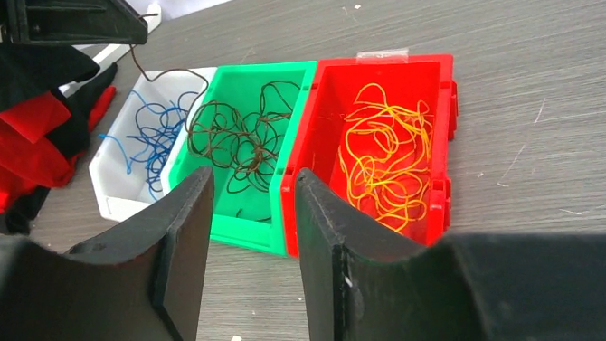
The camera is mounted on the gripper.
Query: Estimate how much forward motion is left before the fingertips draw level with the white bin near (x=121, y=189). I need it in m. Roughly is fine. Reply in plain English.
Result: The white bin near (x=121, y=189) lies ahead of the gripper tips, along the gripper axis, by 0.16 m.
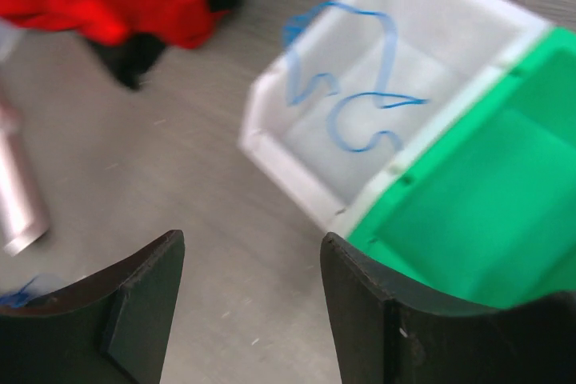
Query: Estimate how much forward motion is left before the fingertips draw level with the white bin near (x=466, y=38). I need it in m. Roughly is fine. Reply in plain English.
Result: The white bin near (x=466, y=38) lies ahead of the gripper tips, along the gripper axis, by 0.16 m.
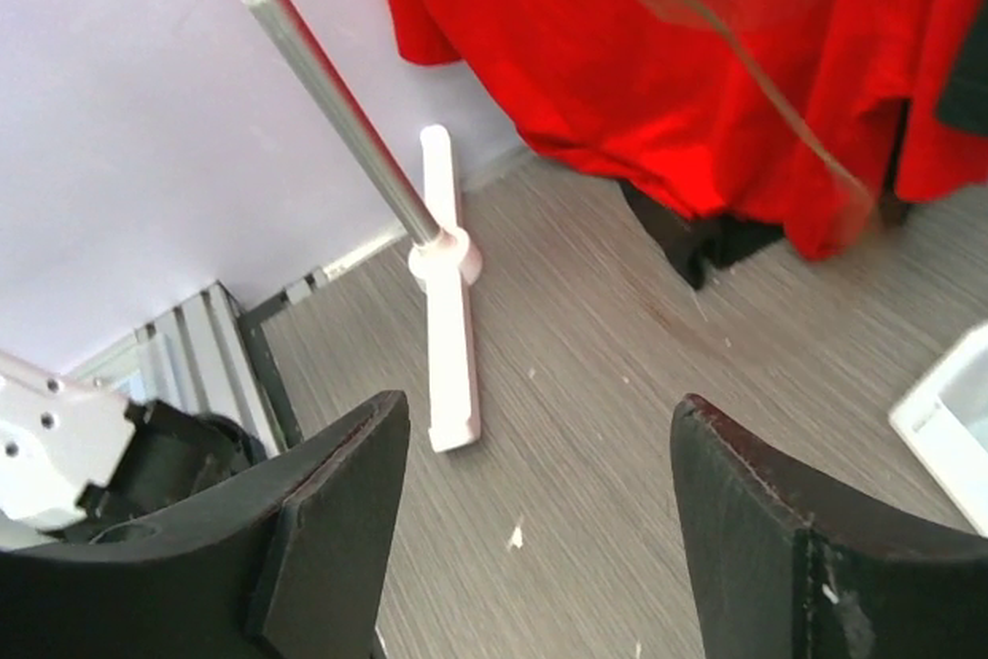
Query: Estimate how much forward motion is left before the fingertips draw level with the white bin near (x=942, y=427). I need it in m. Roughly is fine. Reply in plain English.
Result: The white bin near (x=942, y=427) lies ahead of the gripper tips, along the gripper axis, by 0.10 m.
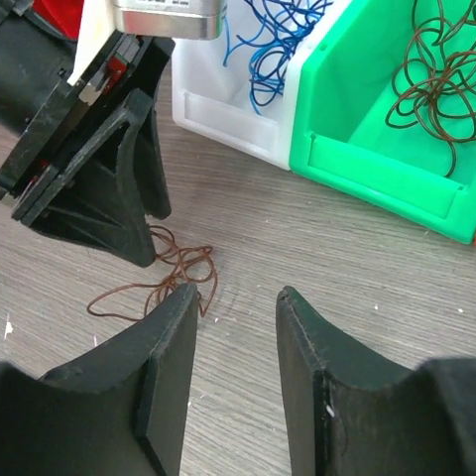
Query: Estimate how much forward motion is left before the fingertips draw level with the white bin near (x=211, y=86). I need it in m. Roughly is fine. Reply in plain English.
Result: The white bin near (x=211, y=86) lies ahead of the gripper tips, along the gripper axis, by 0.24 m.
